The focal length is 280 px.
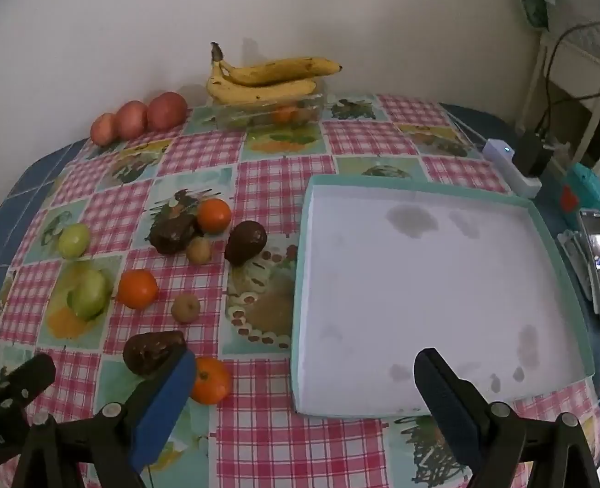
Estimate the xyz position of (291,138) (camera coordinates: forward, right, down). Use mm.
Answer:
(391, -13, -154)

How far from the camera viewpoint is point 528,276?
0.237 metres

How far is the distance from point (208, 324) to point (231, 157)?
9.21 inches

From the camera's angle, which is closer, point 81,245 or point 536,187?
point 81,245

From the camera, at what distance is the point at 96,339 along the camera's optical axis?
0.213 meters

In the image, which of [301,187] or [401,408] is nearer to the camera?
[401,408]

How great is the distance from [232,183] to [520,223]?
0.374 metres

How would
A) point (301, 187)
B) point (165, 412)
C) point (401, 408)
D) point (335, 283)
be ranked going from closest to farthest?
1. point (165, 412)
2. point (401, 408)
3. point (335, 283)
4. point (301, 187)

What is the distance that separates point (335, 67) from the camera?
39.0 cm

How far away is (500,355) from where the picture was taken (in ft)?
0.619

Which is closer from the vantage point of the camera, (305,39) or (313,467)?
(313,467)

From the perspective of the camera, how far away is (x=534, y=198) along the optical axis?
32.6 centimetres

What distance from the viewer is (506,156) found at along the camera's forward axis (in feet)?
1.120

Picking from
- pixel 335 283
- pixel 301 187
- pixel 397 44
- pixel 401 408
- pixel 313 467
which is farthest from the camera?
pixel 397 44

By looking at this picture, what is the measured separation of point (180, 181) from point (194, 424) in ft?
0.962

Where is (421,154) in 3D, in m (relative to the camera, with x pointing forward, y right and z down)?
(0.356, 0.168, -0.128)

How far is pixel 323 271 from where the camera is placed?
0.826ft

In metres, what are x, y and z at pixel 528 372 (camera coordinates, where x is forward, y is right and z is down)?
(0.174, 0.210, 0.110)

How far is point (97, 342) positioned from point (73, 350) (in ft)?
0.119

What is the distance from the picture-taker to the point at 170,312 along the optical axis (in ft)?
0.763

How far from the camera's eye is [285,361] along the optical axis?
8.06 inches

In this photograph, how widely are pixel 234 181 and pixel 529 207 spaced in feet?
1.254

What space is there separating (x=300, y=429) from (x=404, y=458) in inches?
3.20
